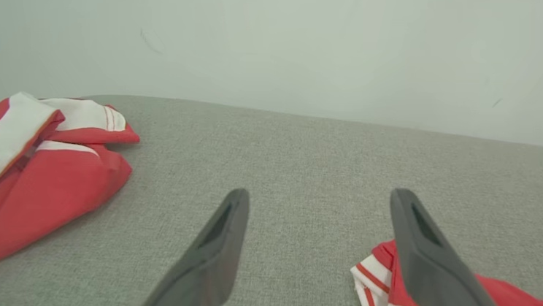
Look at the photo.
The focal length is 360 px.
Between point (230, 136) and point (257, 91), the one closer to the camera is point (230, 136).
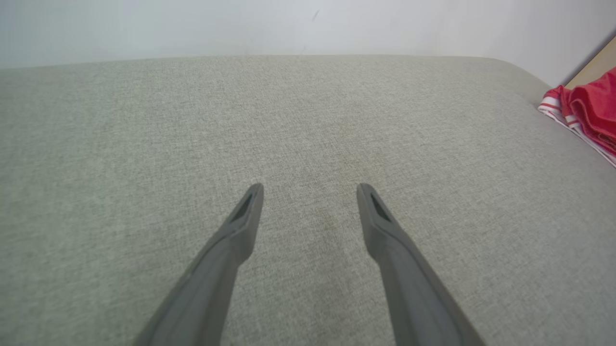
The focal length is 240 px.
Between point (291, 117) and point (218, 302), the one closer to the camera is point (218, 302).
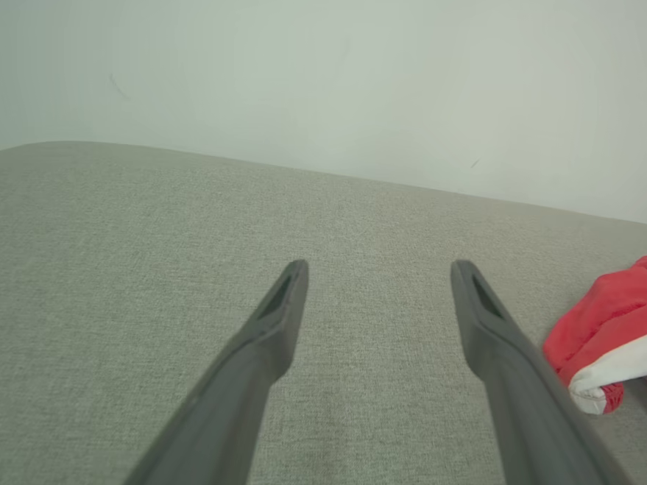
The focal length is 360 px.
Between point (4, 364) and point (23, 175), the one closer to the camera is point (4, 364).
